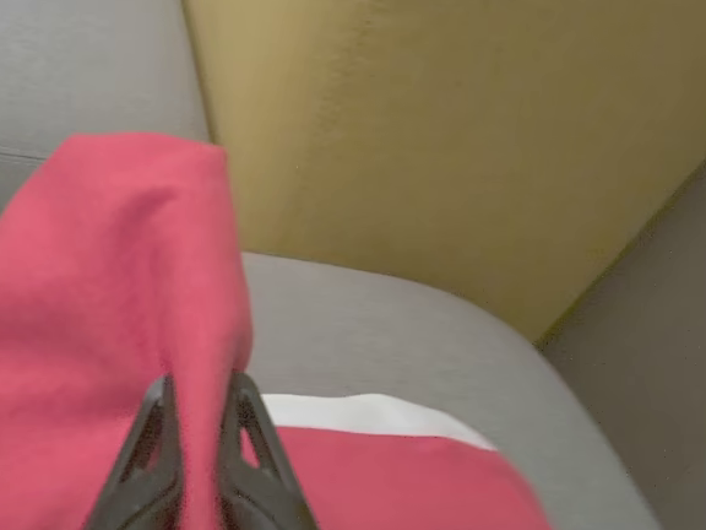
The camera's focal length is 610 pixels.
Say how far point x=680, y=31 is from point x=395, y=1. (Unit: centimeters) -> Roughly 16.3 centimeters.
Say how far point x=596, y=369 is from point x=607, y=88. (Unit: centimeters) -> Roughly 23.8 centimeters.
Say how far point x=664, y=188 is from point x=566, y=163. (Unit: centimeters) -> Roughly 8.6 centimeters.
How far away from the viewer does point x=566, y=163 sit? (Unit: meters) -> Approximately 0.441 meters.
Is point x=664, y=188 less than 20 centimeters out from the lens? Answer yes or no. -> No.
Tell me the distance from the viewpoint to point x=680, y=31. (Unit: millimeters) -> Approximately 401 millimeters.
